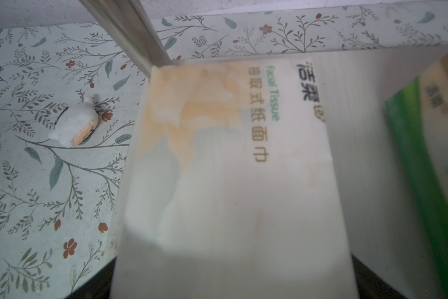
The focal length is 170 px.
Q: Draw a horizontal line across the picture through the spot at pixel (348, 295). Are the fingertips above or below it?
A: above
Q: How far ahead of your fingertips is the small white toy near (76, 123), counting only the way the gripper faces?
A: about 131 millimeters
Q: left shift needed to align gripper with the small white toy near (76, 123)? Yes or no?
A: yes
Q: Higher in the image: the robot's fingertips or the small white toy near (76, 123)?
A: the small white toy near (76, 123)
